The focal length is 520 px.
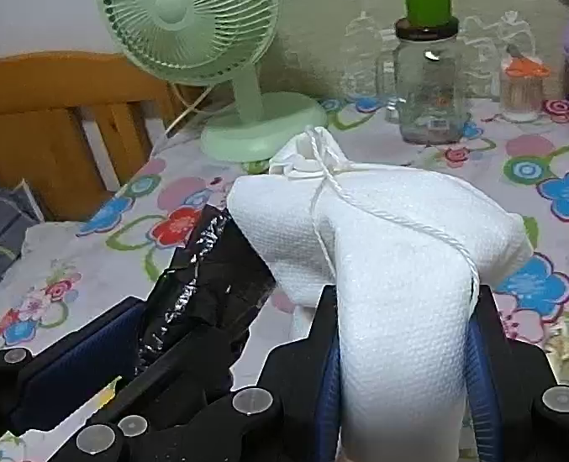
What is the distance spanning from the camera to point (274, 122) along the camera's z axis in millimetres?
647

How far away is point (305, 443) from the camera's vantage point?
77mm

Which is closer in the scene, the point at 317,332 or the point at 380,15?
the point at 317,332

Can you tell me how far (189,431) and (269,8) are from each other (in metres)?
0.477

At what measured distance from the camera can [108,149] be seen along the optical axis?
920 millimetres

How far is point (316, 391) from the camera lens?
0.086m

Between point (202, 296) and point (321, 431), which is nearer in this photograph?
point (321, 431)

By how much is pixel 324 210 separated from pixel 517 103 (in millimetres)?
545

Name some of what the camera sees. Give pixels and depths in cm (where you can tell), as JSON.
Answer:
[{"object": "green cup", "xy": [426, 0], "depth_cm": 48.1}, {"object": "glass jar", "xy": [430, 83]}, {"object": "green desk fan", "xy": [195, 26], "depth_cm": 48.8}]

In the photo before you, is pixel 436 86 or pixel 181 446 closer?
pixel 181 446

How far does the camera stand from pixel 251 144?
62.5 centimetres

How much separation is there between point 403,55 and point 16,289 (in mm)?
590

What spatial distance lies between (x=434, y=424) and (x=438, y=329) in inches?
0.85

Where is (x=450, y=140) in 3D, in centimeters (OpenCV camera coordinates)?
(18.8, -10.2, 56.0)

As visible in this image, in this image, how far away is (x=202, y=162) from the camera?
0.642 meters

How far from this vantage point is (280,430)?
0.265 ft

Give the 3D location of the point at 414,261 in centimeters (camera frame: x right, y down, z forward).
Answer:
(2.6, 0.6, 10.0)

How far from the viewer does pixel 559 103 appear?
1.934ft
